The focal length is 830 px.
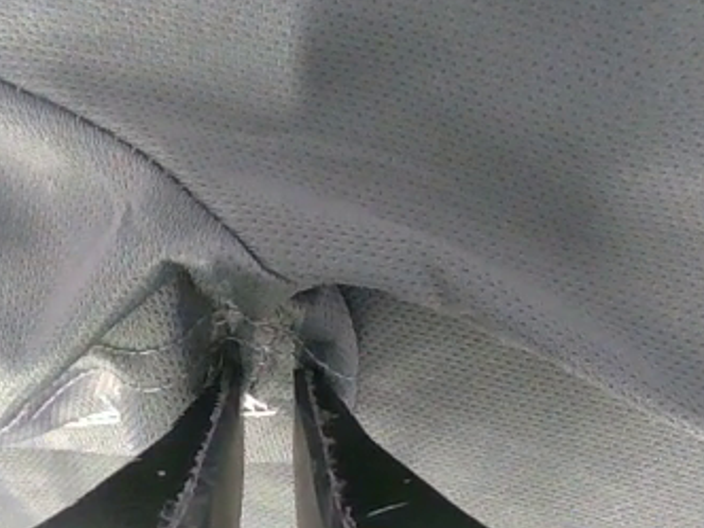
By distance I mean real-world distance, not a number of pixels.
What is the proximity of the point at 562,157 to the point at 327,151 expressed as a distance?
36 mm

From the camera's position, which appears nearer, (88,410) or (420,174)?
(420,174)

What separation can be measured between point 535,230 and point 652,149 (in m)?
0.021

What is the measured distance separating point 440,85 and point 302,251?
3.3 centimetres

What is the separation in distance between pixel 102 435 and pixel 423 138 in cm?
10.1

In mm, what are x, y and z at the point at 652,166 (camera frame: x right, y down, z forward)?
(43, -14, 123)

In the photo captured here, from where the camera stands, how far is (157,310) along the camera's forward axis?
14.8 cm

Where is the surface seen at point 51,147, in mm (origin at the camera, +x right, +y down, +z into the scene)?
(-52, -21, 138)

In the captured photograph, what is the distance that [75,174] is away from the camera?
14.0 centimetres

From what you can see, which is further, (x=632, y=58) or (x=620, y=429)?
(x=620, y=429)

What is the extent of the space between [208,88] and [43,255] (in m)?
0.048

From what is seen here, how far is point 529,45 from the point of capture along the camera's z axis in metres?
0.120

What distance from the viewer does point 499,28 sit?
12.0cm

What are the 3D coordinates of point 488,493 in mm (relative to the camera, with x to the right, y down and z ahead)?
(28, 46, 165)

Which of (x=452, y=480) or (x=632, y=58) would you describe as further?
(x=452, y=480)

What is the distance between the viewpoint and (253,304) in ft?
0.472

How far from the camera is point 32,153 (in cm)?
14.0

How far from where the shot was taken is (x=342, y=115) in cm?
13.1

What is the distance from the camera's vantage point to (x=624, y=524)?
0.160m

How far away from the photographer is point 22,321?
0.154 metres
